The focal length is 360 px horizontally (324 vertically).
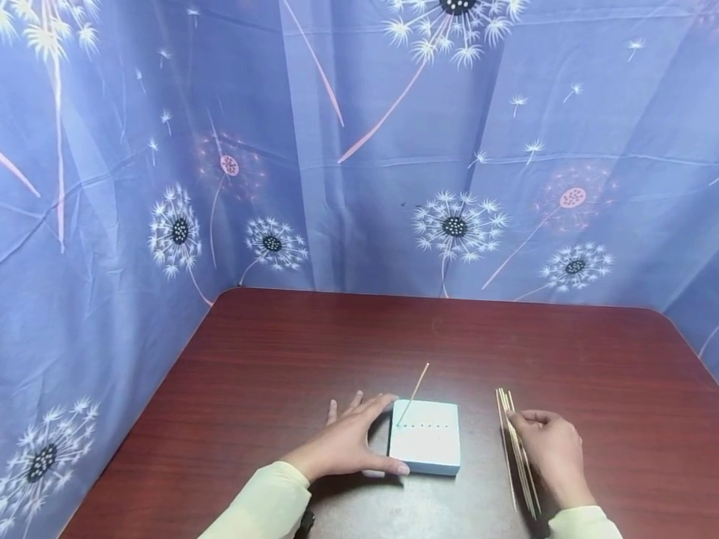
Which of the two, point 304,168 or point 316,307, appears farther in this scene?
point 316,307

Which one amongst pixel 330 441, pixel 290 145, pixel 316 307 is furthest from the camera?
pixel 316 307

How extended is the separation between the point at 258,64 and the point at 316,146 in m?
0.143

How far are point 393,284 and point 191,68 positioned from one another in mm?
551

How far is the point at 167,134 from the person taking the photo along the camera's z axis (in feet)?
1.903

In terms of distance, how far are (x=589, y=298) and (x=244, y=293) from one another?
2.595ft

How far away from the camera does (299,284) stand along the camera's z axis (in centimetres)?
83.0

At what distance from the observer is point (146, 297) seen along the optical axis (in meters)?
0.542

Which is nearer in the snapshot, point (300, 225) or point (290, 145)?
point (290, 145)

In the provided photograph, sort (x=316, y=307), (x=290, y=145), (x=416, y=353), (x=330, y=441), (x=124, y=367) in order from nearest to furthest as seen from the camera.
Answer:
(x=330, y=441) → (x=124, y=367) → (x=290, y=145) → (x=416, y=353) → (x=316, y=307)

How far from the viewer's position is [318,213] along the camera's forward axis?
2.218ft

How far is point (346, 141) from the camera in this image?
0.573 m

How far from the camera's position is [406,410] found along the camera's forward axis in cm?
54.1

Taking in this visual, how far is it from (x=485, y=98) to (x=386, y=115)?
0.143 meters

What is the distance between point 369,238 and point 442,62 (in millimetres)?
347

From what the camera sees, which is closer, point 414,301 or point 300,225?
point 300,225

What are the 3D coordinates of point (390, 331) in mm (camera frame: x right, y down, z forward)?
(64, 142, 727)

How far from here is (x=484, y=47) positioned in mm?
451

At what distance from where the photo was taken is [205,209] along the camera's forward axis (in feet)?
2.364

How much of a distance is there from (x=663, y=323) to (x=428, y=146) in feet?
2.221

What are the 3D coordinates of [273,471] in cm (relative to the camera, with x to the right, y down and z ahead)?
(-10.0, 26.2, 42.4)

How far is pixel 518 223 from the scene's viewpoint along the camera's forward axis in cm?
63.2

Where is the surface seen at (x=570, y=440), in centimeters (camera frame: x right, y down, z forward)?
(26.8, 24.1, 43.3)
